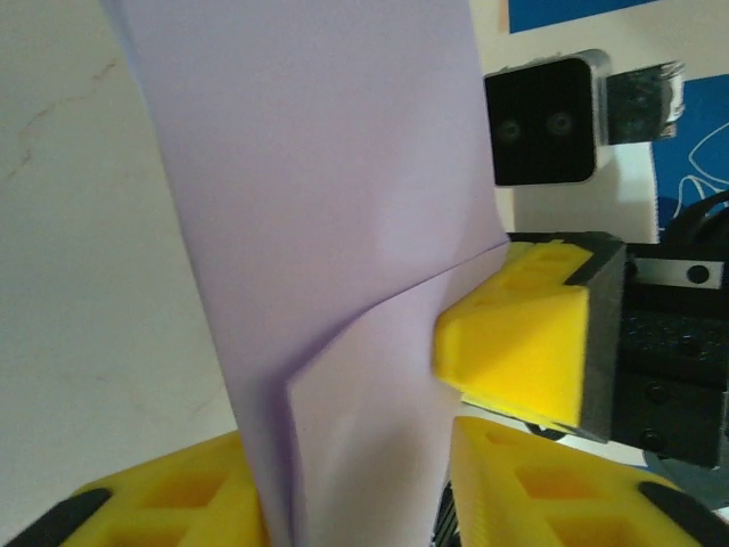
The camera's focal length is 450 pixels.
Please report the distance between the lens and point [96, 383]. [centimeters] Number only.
19.7
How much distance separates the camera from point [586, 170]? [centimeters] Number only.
15.5
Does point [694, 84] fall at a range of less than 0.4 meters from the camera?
no
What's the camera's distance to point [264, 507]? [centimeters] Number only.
6.9
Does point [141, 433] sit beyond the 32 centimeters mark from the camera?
no
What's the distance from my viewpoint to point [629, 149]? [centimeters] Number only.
15.4
